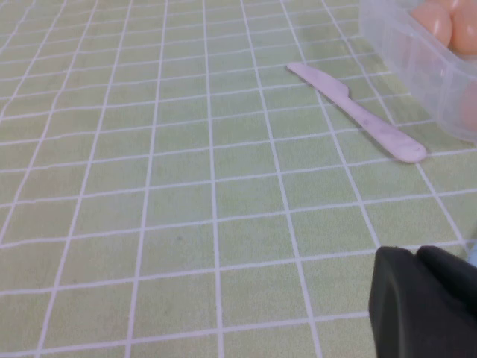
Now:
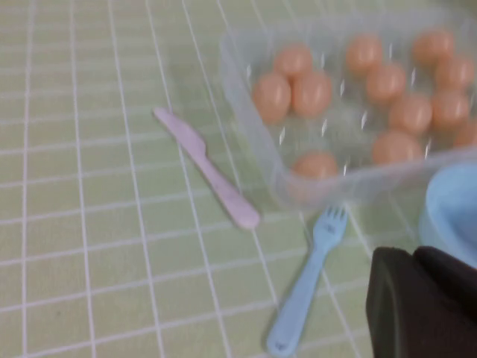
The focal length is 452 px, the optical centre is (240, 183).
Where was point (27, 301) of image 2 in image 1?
[147, 225]
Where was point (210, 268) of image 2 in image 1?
[363, 203]
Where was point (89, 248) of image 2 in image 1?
[216, 180]
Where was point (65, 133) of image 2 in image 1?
[195, 87]
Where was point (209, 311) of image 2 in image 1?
[365, 246]
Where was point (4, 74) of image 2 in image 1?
[141, 48]
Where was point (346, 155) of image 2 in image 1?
out of view
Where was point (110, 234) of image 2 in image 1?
[240, 168]
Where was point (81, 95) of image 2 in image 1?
[213, 58]
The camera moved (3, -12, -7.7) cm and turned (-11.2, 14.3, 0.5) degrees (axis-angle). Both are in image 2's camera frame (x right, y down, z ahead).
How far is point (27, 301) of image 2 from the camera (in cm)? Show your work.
In image 1: (147, 225)
Lens distortion: small
Corrected for the turn = (147, 225) rotated by (11.2, -14.3, -0.5) degrees = (20, 137)
Parallax in y = 137 − 301 = -164 px
Pixels from centre = 137 − 183 = -46 px
Depth = (focal length × move down − pixels from centre × move ahead) ÷ parallax = (452 × (-12) − (-46) × (-7.7)) ÷ (-164) = (-5424 − 354.2) ÷ (-164) = -5778.2 ÷ (-164) = 35.2 cm
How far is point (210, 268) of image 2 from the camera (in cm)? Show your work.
In image 1: (363, 203)
Lens distortion: small
Corrected for the turn = (363, 203) rotated by (11.2, -14.3, -0.5) degrees = (247, 114)
Parallax in y = 114 − 268 = -154 px
Pixels from centre = 114 − 183 = -69 px
Depth = (focal length × move down − pixels from centre × move ahead) ÷ parallax = (452 × (-12) − (-69) × (-7.7)) ÷ (-154) = (-5424 − 531.3) ÷ (-154) = -5955.3 ÷ (-154) = 38.7 cm
